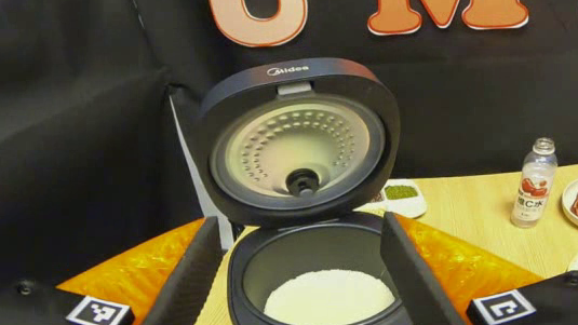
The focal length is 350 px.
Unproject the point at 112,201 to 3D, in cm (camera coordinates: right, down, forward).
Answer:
(-46.1, 14.3, 84.0)

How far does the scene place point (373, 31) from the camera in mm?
675

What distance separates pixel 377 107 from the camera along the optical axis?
337 millimetres

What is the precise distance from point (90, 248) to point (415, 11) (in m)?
0.994

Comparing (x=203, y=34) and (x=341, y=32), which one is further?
(x=203, y=34)

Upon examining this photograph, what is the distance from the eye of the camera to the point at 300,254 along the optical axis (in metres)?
0.506

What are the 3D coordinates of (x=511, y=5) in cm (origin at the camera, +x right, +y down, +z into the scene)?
(45.6, -32.4, 52.0)

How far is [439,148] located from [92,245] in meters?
0.894

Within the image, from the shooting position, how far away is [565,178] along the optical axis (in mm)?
616

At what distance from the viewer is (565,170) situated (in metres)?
0.643

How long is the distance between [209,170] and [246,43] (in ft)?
1.867

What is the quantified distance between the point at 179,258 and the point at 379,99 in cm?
26.9

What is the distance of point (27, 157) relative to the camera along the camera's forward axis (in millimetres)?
576

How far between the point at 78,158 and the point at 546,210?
1022 mm

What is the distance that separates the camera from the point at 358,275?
1.662 ft

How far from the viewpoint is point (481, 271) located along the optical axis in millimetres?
95

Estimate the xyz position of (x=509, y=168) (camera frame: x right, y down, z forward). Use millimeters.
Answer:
(534, 53, 731)

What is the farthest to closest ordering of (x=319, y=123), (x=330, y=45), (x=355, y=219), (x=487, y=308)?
(x=330, y=45) → (x=355, y=219) → (x=319, y=123) → (x=487, y=308)

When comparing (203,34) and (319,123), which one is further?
(203,34)

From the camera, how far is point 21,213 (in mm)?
559

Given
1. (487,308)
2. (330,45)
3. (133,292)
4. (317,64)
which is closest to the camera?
(487,308)

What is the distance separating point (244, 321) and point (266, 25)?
2.379 ft

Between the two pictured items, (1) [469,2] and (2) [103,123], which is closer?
(1) [469,2]
